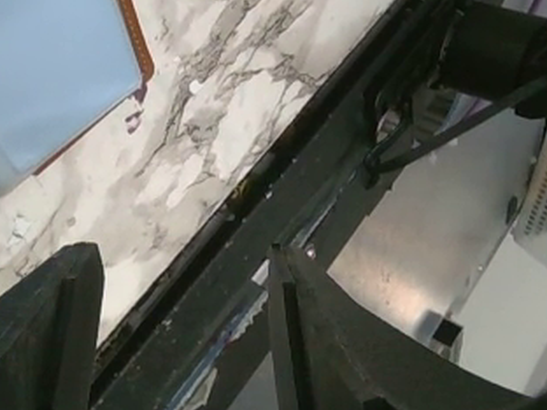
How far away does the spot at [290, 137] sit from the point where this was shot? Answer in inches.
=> 15.0 in.
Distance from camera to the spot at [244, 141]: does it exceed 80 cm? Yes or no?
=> No.
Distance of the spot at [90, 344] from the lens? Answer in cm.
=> I'd say 14.0 cm.
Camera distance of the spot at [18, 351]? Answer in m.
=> Its depth is about 0.089 m.
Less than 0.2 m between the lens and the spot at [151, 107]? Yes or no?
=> No.
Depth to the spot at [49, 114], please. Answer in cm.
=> Roughly 20.4 cm from the viewpoint.
